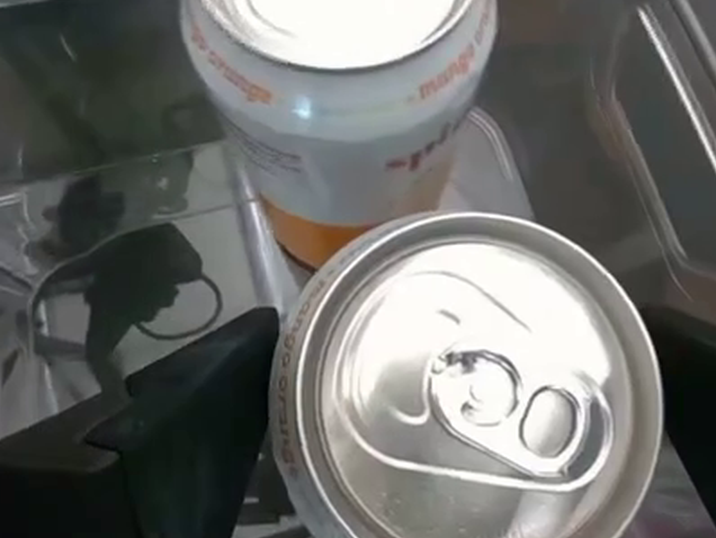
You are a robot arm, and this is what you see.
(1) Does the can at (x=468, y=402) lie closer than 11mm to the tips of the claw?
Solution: No.
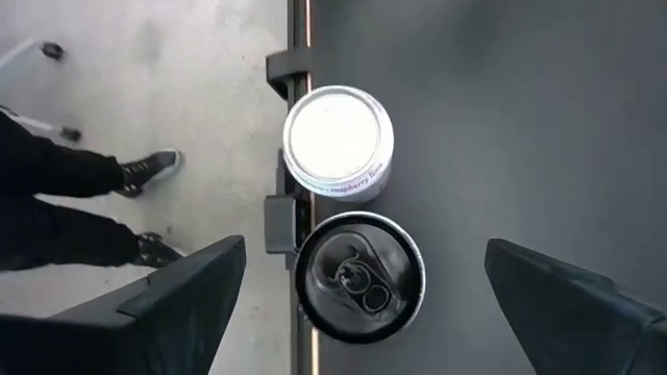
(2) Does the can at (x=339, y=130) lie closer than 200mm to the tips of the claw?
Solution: Yes.
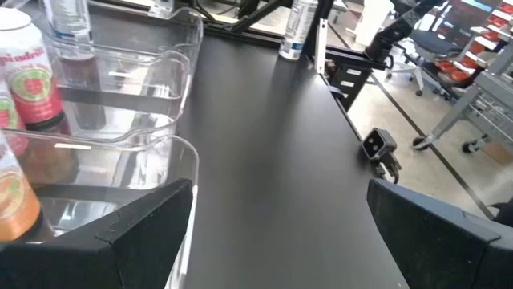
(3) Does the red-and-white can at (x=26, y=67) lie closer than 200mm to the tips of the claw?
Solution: No.
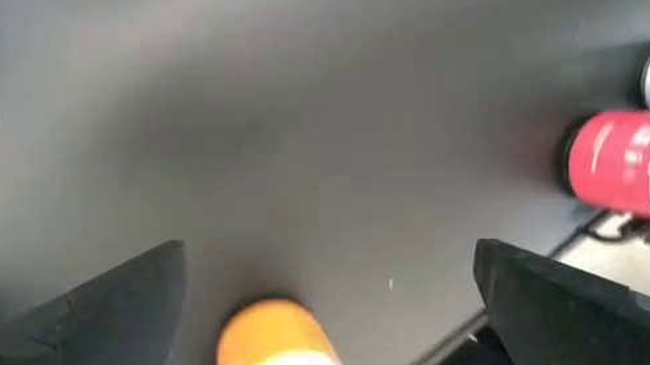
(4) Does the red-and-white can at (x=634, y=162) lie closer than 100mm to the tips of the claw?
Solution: No.
